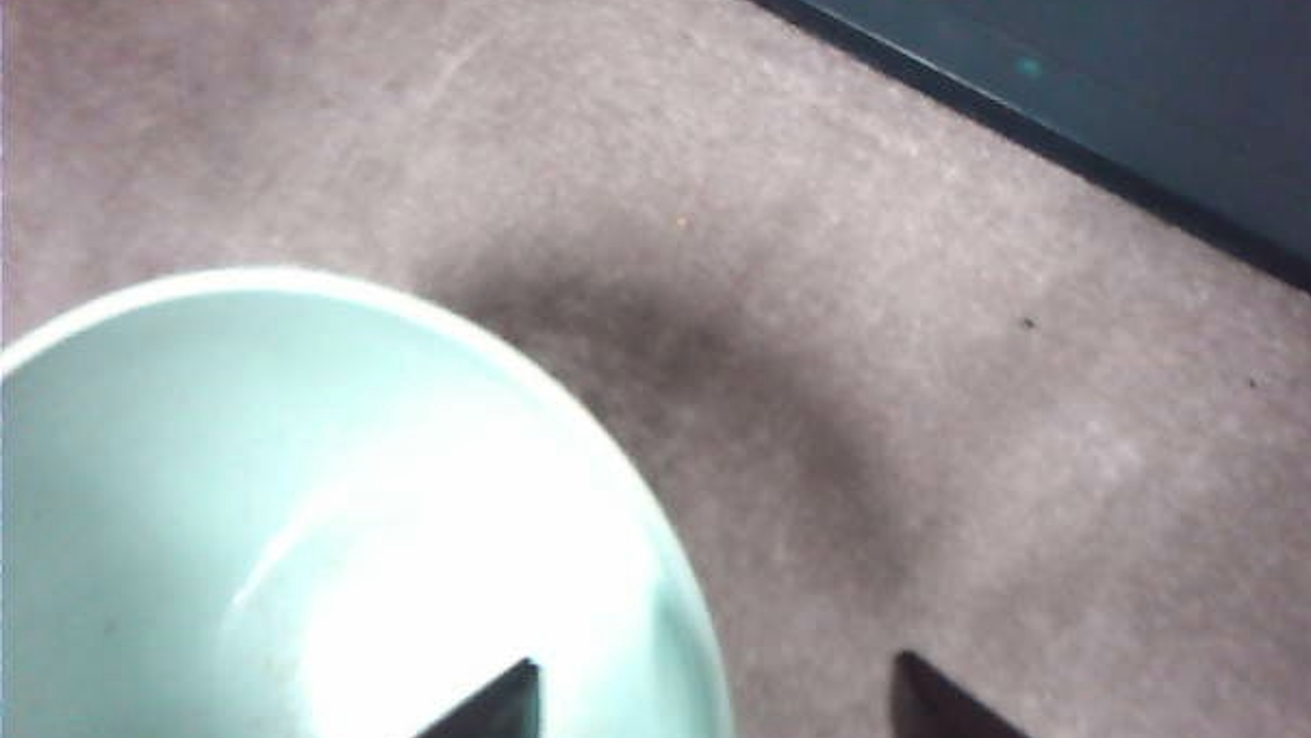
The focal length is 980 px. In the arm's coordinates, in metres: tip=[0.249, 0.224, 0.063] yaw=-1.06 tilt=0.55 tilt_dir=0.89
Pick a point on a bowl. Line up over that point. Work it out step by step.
Bowl: pixel (300, 504)
Where the gripper would land: (719, 687)
Error right in the picture ~ -0.076 m
Error up in the picture ~ 0.026 m
Picture right, in the arm's axes = (cos(yaw), sin(yaw)) = (cos(-1.06), sin(-1.06)) = (0.489, -0.872)
Picture up, in the arm's axes = (-sin(yaw), cos(yaw)) = (0.872, 0.489)
Move = error right * picture right + error up * picture up = -0.076 * (0.489, -0.872) + 0.026 * (0.872, 0.489) = (-0.014, 0.079) m
New position = tip + move = (0.249, 0.224) + (-0.014, 0.079) = (0.235, 0.303) m
Length of the move = sqrt((-0.014)**2 + 0.079**2) = 0.080 m
Lined up already (within 0.02 m)? 0.080 >= 0.02, so no
